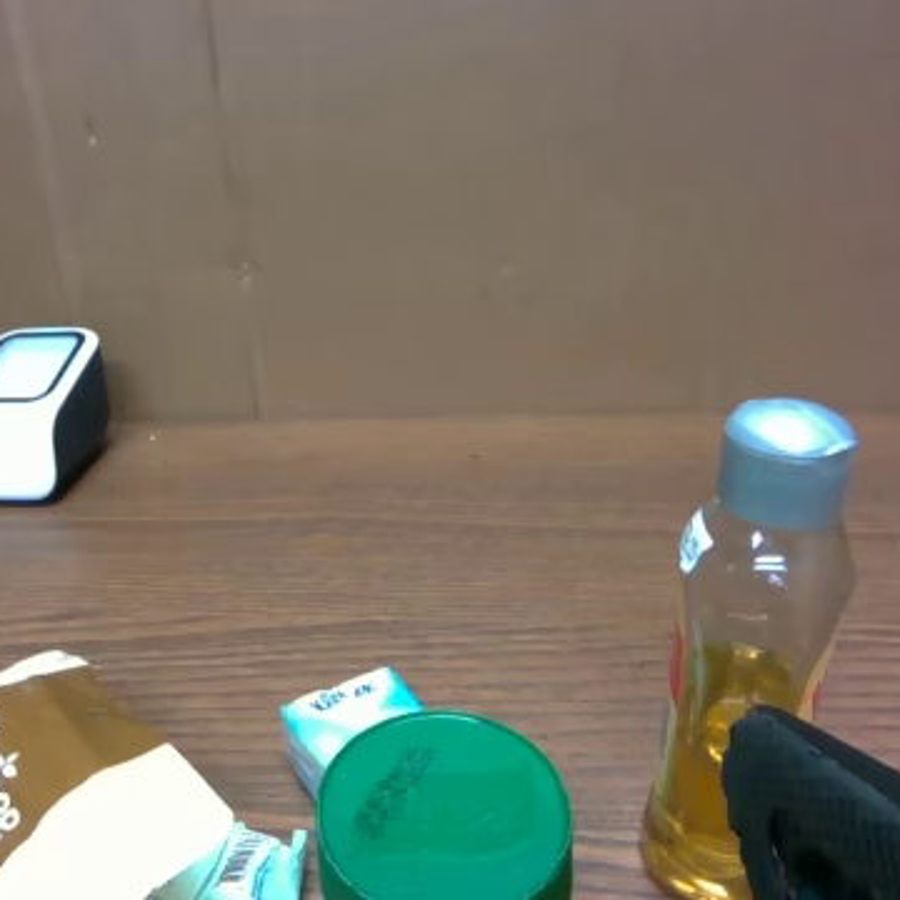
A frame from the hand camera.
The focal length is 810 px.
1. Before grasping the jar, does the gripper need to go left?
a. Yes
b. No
b
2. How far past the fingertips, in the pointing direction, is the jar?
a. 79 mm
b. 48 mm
a
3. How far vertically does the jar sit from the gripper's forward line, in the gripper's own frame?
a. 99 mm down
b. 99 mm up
a
